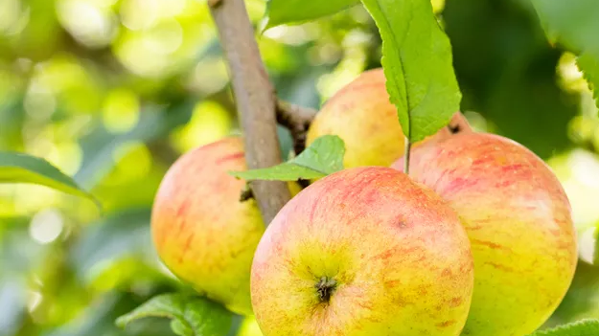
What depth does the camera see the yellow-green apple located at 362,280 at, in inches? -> 17.4
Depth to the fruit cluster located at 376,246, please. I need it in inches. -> 17.5
